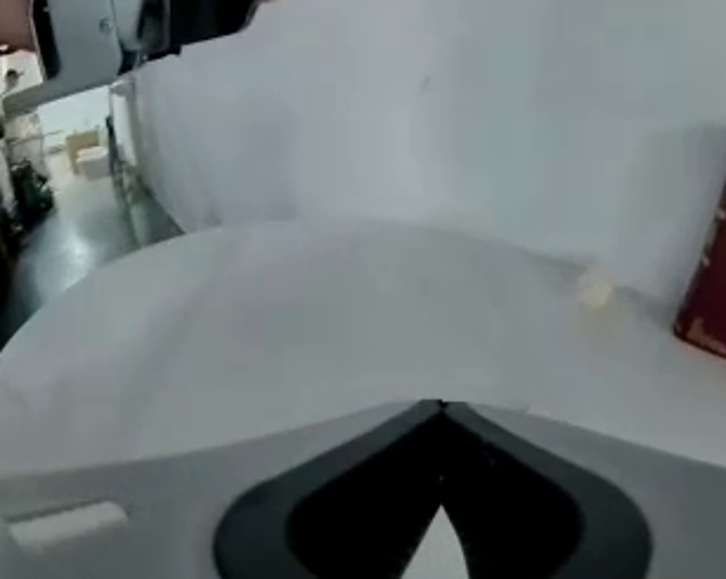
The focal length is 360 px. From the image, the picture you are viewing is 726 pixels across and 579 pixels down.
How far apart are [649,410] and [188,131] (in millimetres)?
1801

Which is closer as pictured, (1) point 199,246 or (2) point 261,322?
(2) point 261,322

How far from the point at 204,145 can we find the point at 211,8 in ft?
4.562

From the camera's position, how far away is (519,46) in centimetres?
33.2

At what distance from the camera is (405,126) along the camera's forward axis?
526mm

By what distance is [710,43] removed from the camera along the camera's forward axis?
17.9 cm

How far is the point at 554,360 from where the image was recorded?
0.288m

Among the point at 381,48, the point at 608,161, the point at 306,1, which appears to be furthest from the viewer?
the point at 306,1

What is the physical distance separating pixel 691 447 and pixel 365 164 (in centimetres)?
62.5

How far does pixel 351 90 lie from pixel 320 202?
0.923ft

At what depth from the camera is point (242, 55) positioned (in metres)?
0.856

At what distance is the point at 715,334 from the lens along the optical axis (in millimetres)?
243

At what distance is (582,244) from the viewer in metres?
0.382

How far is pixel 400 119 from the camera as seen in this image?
0.527 meters

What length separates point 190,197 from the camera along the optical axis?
1.810 m

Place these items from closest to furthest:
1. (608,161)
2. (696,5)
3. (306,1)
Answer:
(696,5), (608,161), (306,1)

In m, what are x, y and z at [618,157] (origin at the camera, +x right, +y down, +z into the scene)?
(0.275, -0.140, 0.304)

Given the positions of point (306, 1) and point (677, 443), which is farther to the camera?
point (306, 1)

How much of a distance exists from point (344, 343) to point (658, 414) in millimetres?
276

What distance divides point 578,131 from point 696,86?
0.459 feet

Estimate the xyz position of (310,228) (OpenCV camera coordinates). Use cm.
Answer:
(-8.1, -9.2, 54.8)

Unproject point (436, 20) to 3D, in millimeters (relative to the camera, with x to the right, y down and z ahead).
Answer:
(85, -370, 399)

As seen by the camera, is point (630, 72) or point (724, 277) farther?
point (630, 72)
